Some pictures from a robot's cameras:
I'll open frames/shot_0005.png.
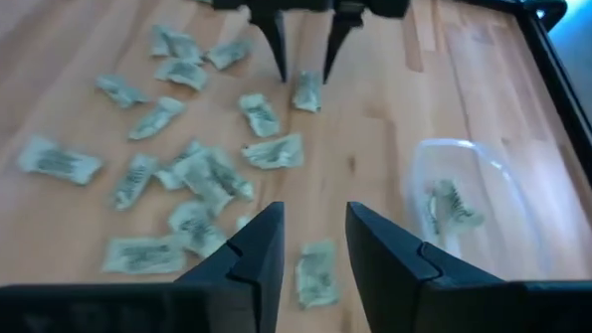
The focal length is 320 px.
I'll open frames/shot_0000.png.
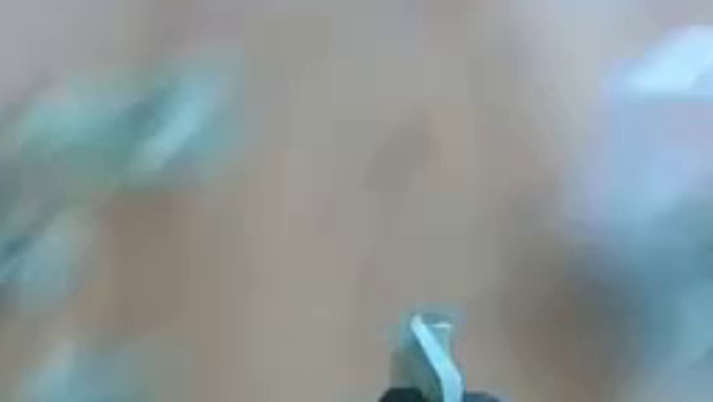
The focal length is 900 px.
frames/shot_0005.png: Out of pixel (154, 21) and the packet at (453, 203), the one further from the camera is pixel (154, 21).
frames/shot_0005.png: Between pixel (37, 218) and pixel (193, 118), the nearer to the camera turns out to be pixel (37, 218).
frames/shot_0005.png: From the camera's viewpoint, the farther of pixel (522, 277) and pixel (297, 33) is pixel (297, 33).
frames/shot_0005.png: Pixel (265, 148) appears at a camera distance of 309 mm.
